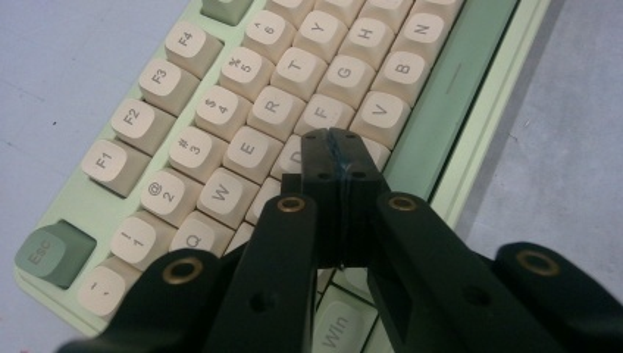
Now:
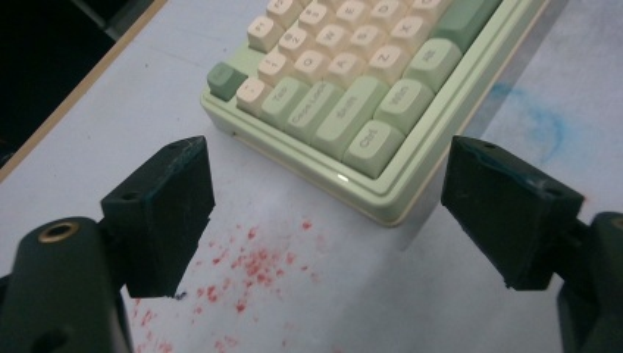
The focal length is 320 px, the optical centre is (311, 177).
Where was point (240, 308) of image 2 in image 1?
out of view
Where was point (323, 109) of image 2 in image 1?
hidden
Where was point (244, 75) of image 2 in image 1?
[90, 240]
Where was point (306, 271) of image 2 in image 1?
out of view
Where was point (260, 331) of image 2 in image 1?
out of view
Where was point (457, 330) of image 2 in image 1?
out of view
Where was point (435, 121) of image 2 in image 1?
out of view
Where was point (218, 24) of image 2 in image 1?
[36, 68]
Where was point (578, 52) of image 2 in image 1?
[521, 219]
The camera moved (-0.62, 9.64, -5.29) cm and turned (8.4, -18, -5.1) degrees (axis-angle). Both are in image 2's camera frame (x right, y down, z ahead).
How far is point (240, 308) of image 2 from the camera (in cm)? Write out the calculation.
In image 1: out of view, so can't triangulate
Estimated depth ≈ 15.3 cm
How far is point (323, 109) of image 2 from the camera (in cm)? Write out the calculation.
In image 1: hidden, so can't triangulate
Estimated depth ≈ 15.0 cm
